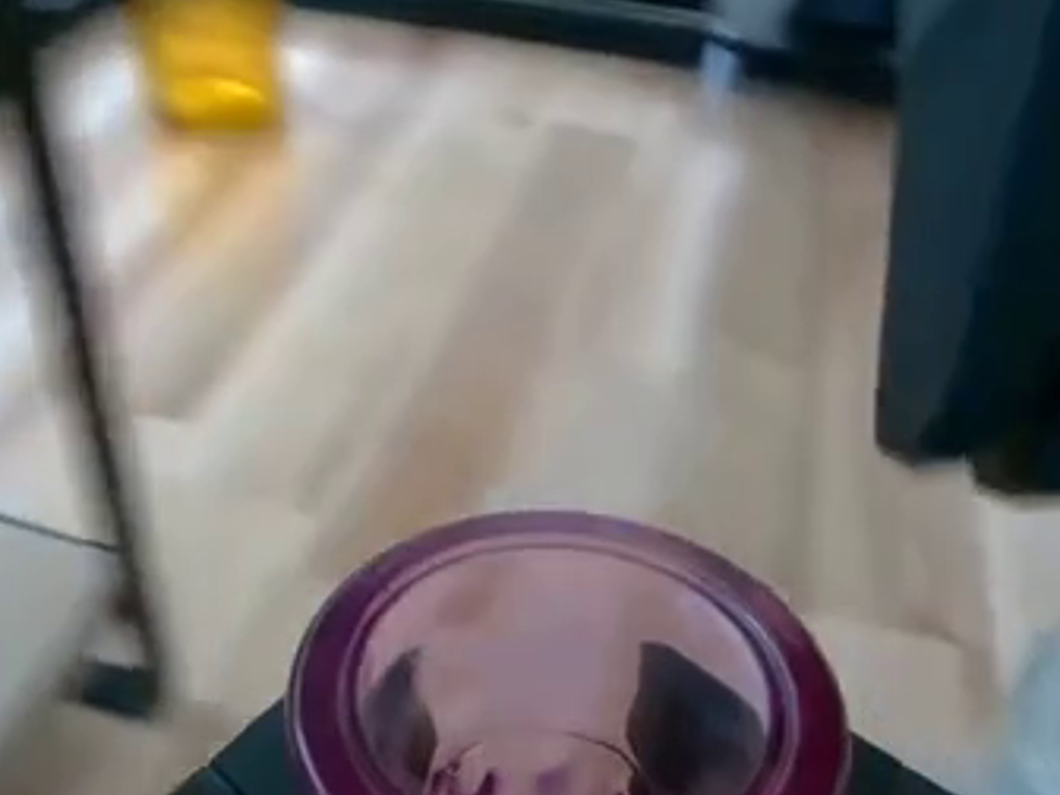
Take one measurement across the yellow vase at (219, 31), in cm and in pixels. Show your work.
True size ≈ 5.9 cm
Edges: (134, 31), (276, 31)
Size in pixels = 276 - 134 = 142 px
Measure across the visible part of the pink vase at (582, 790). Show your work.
True size ≈ 3.6 cm
Edges: (307, 790), (840, 790)
Size in pixels = 840 - 307 = 533 px
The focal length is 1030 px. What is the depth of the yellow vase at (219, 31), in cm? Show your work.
Distance from the camera = focal length · true size / size in pixels = 1030 · 5.9 / 142 = 42.8 cm
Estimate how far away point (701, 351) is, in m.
0.337
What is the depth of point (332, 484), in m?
0.285
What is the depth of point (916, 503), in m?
0.289
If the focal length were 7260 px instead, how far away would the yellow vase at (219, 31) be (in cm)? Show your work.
Distance from the camera = focal length · true size / size in pixels = 7260 · 5.9 / 142 = 301.6 cm
